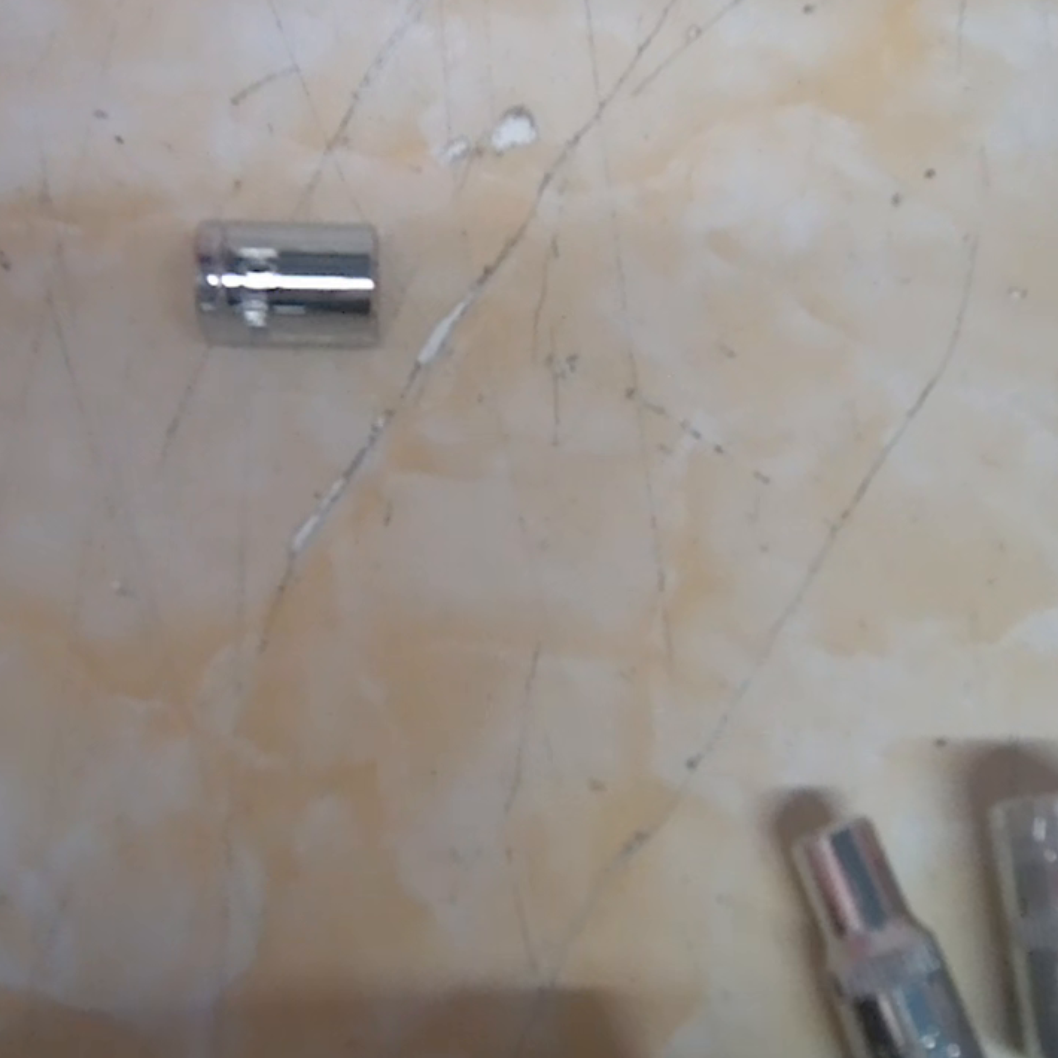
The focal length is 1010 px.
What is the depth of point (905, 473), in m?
0.129
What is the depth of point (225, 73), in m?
0.140
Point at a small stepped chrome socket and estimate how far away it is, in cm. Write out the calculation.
Position in the image: (908, 1030)
Endpoints: (830, 992), (936, 945)
Apparent size = √((936 − 830)² + (992 − 945)²) = 116 px
Real size ≈ 1.1 cm
Distance = focal length × real size ÷ apparent size = 1010 × 1.1 ÷ 116 = 9.6 cm
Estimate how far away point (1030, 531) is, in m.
0.128
